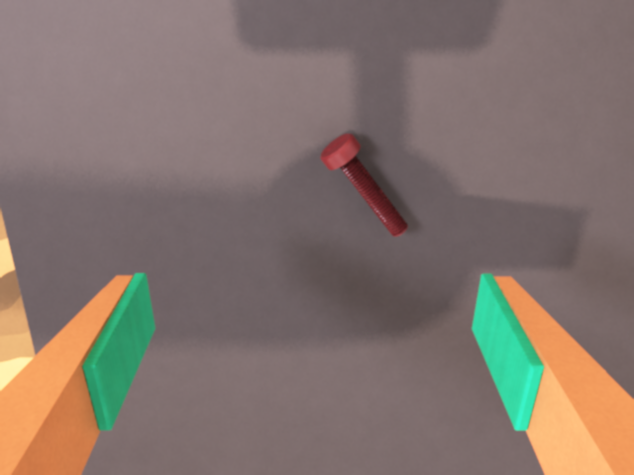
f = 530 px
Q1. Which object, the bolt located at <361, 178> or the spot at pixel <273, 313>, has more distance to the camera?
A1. the spot at pixel <273, 313>

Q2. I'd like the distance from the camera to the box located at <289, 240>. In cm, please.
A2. ~17.1cm

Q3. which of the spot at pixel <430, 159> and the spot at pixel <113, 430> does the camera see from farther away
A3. the spot at pixel <113, 430>

